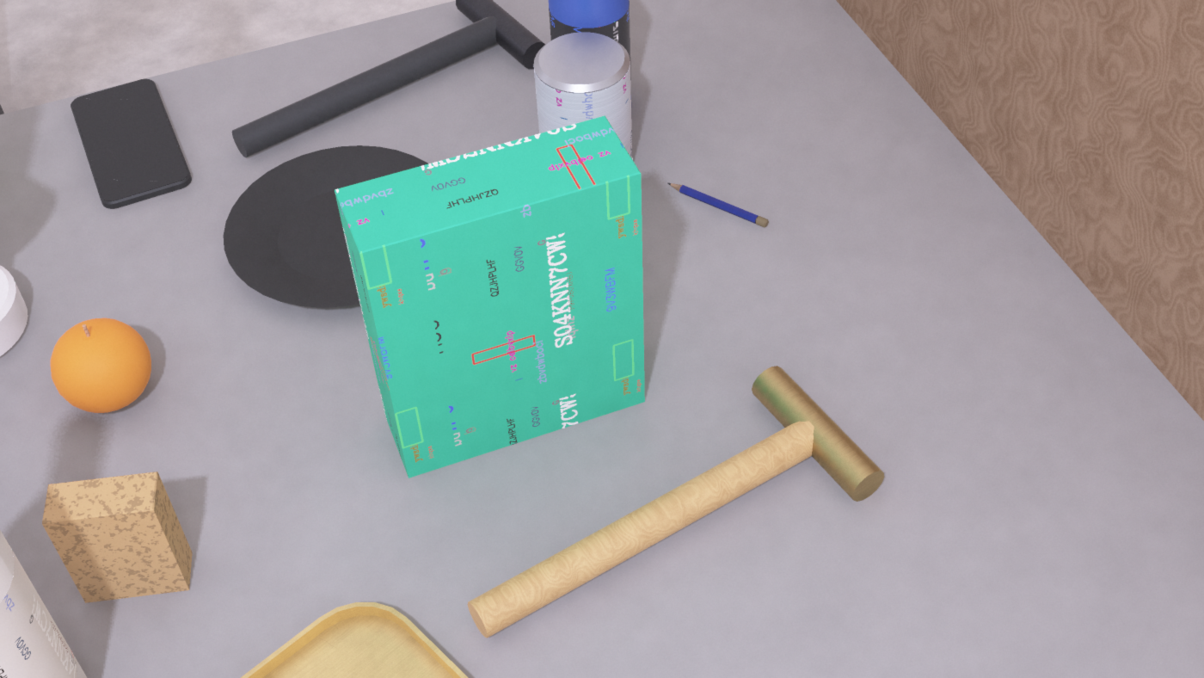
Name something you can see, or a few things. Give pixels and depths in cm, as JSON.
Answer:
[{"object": "phone", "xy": [130, 144], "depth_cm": 122.3}]

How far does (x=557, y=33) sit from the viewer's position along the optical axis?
46.07 inches

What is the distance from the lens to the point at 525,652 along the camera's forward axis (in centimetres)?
89.6

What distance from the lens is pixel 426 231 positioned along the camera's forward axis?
2.756 feet

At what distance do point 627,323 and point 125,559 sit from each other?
34.9 centimetres

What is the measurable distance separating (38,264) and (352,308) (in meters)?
0.259

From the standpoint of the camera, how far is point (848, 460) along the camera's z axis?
95.5 centimetres

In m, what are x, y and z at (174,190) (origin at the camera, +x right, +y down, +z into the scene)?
(-0.350, -0.121, 1.192)

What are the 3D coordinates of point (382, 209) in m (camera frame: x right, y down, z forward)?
(-0.129, -0.076, 0.854)

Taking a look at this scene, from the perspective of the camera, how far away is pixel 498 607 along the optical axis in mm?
891

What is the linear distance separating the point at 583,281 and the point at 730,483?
164 millimetres

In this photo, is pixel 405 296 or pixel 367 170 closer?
pixel 405 296

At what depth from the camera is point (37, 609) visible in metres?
0.798

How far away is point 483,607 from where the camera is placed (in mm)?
890

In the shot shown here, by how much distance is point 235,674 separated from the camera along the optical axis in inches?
35.13

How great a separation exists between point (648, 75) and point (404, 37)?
0.754 ft

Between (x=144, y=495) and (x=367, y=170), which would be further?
(x=367, y=170)

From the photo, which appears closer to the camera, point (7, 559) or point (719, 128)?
point (7, 559)
